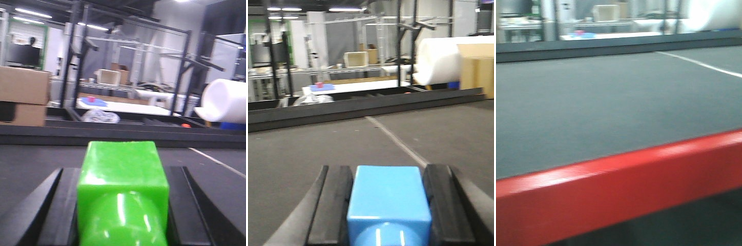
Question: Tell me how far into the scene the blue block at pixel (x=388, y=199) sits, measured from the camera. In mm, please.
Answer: About 93 mm.

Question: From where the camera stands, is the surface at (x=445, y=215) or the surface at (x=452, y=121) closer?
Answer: The surface at (x=445, y=215).

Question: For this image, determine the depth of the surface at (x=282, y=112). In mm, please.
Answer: About 1133 mm.

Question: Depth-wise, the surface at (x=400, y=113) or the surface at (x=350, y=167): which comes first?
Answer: The surface at (x=350, y=167).

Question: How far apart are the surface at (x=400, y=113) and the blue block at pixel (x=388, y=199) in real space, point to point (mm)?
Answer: About 1231 mm.

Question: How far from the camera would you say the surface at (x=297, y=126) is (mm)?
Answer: About 1168 mm.

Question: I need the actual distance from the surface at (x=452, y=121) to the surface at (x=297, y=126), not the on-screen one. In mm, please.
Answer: About 694 mm.

